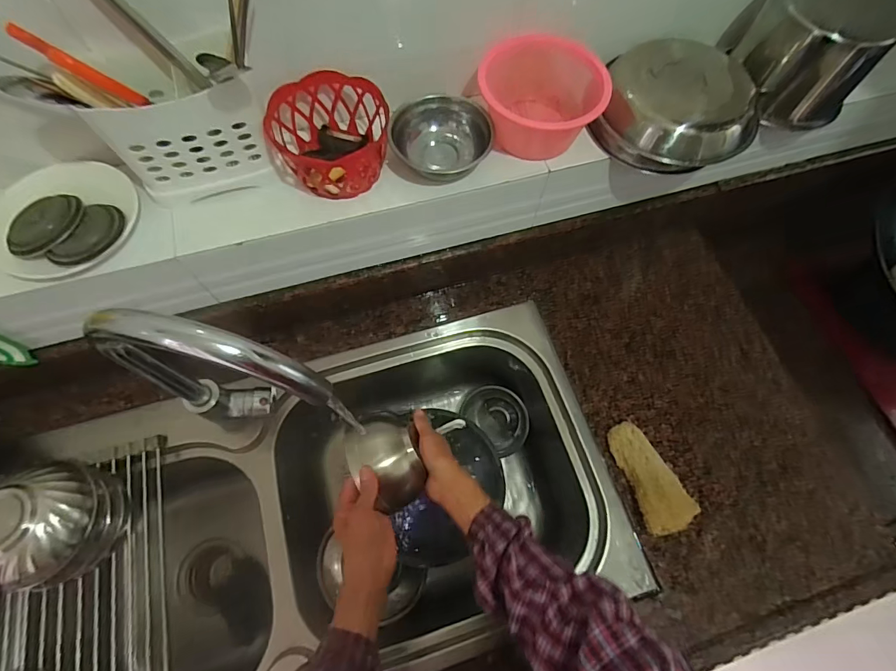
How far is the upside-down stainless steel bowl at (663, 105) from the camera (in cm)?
55.0
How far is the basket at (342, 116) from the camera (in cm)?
50.7
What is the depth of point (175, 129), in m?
0.417
